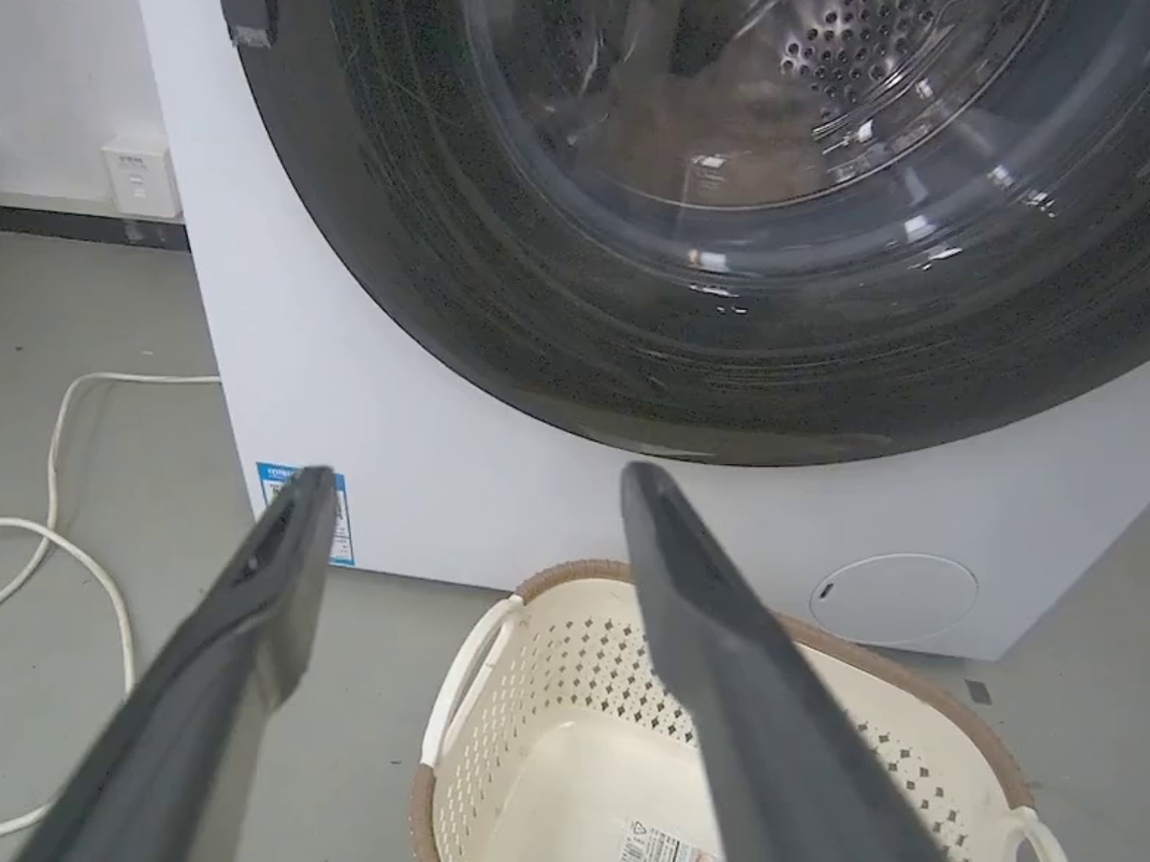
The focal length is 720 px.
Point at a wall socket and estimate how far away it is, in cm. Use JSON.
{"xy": [140, 178], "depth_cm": 100.3}
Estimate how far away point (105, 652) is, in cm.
58.3
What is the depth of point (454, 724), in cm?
40.3
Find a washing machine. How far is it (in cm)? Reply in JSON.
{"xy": [434, 416], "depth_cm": 48.7}
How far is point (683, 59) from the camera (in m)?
0.37
